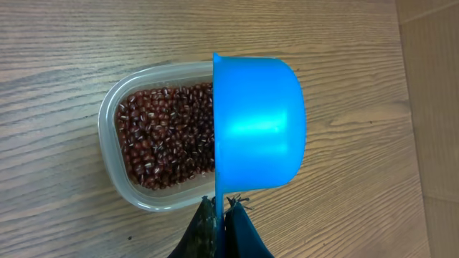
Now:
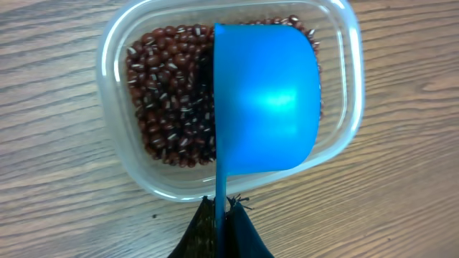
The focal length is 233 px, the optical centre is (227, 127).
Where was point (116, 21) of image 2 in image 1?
[115, 91]
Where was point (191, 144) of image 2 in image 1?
[162, 172]
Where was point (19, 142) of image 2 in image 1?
[14, 180]
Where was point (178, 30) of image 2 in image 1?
[152, 92]
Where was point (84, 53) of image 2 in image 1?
[77, 107]
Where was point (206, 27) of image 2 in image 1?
[171, 89]
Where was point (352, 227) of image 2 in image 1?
[294, 236]
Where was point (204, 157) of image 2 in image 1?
[171, 181]
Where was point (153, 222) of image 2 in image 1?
[129, 244]
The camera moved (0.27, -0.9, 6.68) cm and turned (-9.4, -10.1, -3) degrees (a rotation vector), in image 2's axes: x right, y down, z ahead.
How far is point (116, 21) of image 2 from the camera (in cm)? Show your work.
Same point in image 1: (115, 91)
Lens distortion: small
Corrected for the turn = (115, 91) rotated by (9.4, 10.1, 3) degrees = (162, 49)
Shift in x = 162 - 116 = 46 px
Pixels from centre = 162 - 227 = -65 px
Depth = (focal length × move right - pixels from centre × move ahead) / shift = (233 × 0.27 - (-65) × 6.68) / 46 = (62.91 - (-434.2)) / 46 = 497.11 / 46 = 10.8 cm
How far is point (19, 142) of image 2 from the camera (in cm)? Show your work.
Same point in image 1: (14, 180)
Lens distortion: small
Corrected for the turn = (14, 180) rotated by (9.4, 10.1, 3) degrees = (81, 128)
Shift in x = 81 - 19 = 62 px
Pixels from centre = 81 - 227 = -146 px
Depth = (focal length × move right - pixels from centre × move ahead) / shift = (233 × 0.27 - (-146) × 6.68) / 62 = (62.91 - (-975.28)) / 62 = 1038.19 / 62 = 16.7 cm
